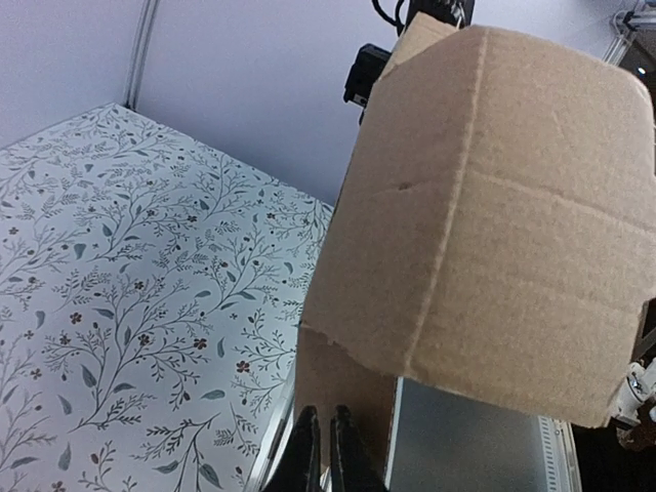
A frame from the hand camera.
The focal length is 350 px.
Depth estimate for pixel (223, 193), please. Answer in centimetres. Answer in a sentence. In camera coordinates, pixel (223, 193) has a depth of 68.3 centimetres.
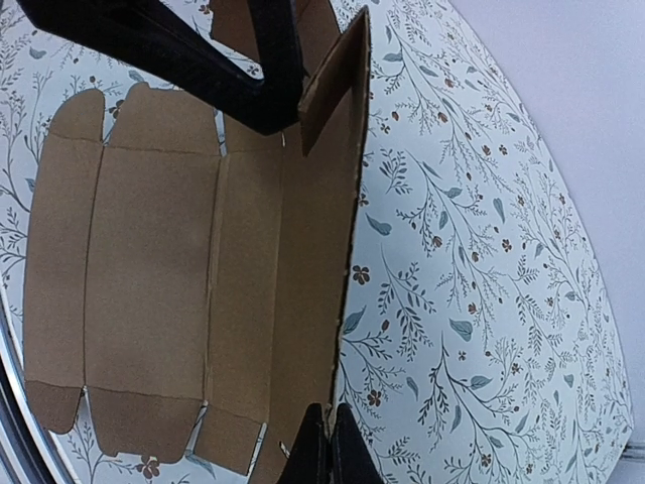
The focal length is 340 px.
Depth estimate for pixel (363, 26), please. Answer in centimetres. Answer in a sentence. In camera coordinates, pixel (363, 26) has a depth of 8.5 centimetres.
